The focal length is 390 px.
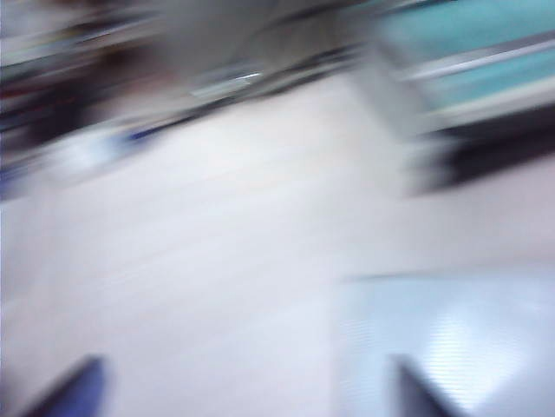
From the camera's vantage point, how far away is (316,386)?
0.277 metres

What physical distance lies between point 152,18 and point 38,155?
195mm

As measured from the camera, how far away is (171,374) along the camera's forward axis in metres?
0.284

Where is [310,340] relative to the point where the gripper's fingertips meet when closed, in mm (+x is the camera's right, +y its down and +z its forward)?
(28, 61, 203)

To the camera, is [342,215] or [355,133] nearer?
[342,215]

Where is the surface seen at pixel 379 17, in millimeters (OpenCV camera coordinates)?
(98, -198, 408)

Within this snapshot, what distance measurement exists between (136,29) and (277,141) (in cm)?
22.6

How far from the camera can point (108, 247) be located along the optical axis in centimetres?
35.8

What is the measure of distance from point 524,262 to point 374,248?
0.410 feet

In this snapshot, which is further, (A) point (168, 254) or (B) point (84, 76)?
(B) point (84, 76)

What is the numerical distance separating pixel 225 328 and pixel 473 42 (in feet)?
1.130

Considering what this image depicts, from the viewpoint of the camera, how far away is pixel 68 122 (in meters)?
0.446

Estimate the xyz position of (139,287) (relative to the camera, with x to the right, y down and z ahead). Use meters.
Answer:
(-0.122, 0.065, 0.330)

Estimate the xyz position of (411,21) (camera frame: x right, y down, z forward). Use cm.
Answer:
(12.9, -19.1, 40.3)

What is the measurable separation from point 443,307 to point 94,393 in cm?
28.3

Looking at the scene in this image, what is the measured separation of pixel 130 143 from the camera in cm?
44.6

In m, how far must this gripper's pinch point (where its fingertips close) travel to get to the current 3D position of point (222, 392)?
0.205

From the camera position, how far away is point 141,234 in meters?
0.365

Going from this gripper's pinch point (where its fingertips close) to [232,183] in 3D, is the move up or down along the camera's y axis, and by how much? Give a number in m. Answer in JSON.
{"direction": "up", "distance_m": 0.064}

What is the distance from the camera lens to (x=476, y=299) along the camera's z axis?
1.034ft

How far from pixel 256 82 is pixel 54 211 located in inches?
11.00

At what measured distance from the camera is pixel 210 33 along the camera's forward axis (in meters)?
0.465

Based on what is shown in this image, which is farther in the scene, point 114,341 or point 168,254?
point 168,254

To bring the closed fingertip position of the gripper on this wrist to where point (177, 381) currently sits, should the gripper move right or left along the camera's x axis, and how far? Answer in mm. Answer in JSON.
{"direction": "left", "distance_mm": 67}

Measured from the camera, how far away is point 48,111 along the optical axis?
0.439 metres

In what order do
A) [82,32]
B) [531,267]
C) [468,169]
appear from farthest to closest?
[82,32] → [468,169] → [531,267]

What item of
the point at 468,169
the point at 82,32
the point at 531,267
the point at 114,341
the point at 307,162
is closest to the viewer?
the point at 114,341
